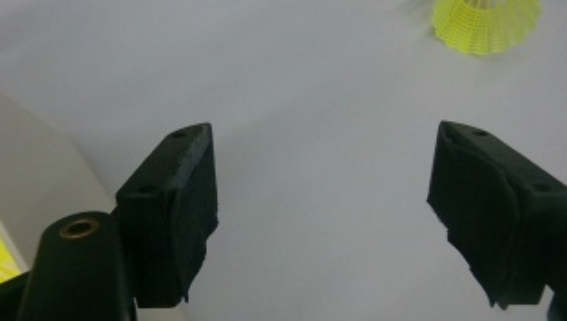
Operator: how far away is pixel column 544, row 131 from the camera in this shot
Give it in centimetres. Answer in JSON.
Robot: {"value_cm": 27.7}
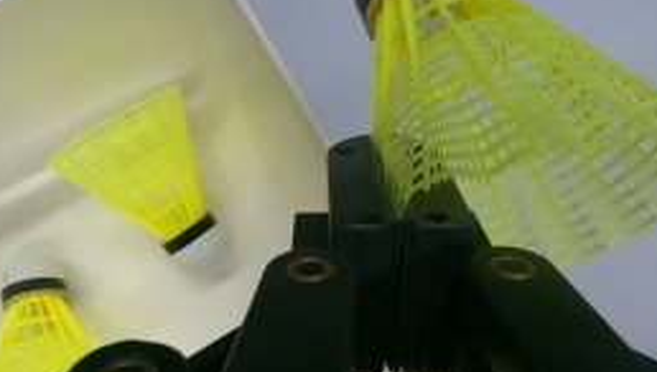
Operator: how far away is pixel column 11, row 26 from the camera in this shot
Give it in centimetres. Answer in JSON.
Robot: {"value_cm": 21.0}
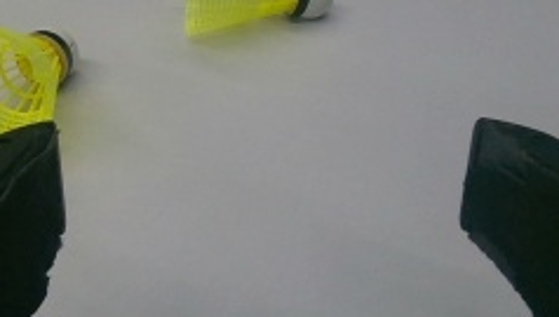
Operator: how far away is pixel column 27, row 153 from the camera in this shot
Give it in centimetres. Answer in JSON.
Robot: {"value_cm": 7.8}
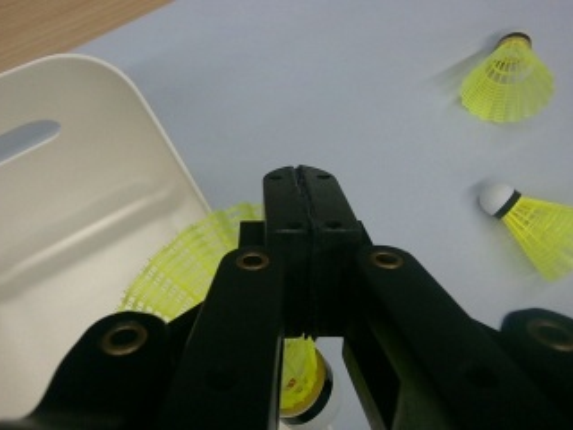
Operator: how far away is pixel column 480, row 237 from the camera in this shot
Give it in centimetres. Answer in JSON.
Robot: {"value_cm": 33.3}
